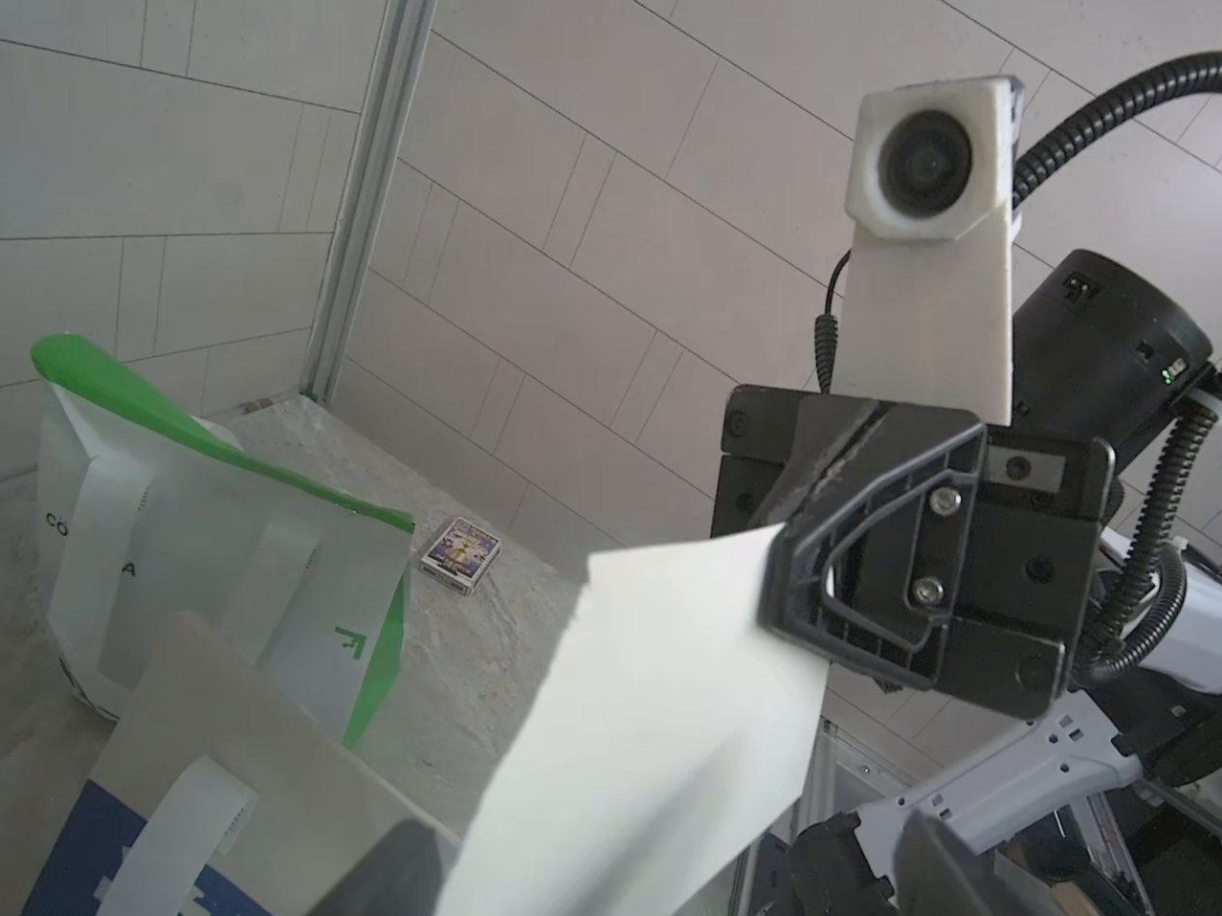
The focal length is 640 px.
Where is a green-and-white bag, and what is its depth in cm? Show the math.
Pixel: (179, 505)
Edge pixels: (37, 522), (408, 557)
Size in the image = √((408 − 37)² + (557 − 522)²) = 373 px
Actual size ≈ 20.5 cm
Depth = focal length × actual size ÷ size in the image = 640 × 20.5 ÷ 373 = 35.2 cm
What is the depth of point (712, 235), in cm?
67.1
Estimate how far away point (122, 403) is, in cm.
31.4
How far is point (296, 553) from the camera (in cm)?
35.0
